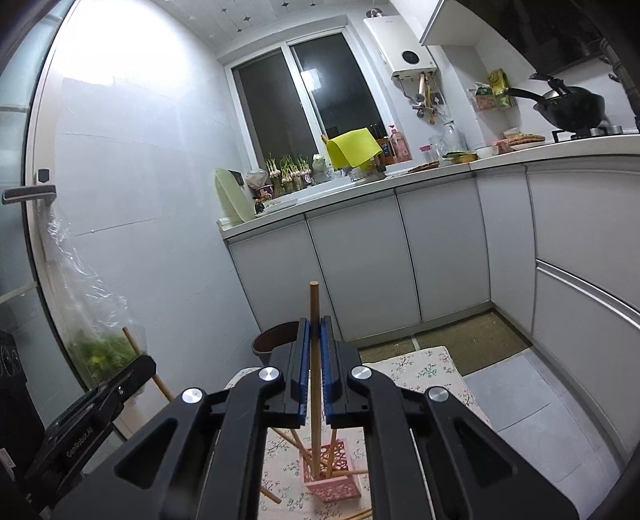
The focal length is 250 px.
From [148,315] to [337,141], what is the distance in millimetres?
1150

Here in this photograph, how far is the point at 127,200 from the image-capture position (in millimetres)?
565

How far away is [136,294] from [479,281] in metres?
1.393

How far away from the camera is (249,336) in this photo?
1.109 m

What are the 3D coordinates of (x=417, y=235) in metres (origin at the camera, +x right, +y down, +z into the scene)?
(0.446, -0.128, 1.015)

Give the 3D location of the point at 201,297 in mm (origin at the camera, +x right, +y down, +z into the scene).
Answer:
(-431, 122, 858)

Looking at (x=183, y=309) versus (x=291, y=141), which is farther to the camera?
(x=291, y=141)

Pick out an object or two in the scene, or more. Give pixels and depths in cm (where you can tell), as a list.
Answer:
- pink lattice holder (334,480)
- floral-clothed bench (424,368): 52.4 cm

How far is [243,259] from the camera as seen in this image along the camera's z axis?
1146 mm

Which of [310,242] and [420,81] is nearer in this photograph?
[310,242]

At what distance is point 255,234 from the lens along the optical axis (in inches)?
43.52

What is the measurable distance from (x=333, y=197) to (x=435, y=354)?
72.9 cm

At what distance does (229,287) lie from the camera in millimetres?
1075

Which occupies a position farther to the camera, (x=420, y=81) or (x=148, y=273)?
(x=420, y=81)

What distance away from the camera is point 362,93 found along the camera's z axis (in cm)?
147.4

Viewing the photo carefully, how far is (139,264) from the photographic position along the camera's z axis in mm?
587

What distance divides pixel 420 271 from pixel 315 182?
36.69 inches

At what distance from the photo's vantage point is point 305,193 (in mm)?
1595
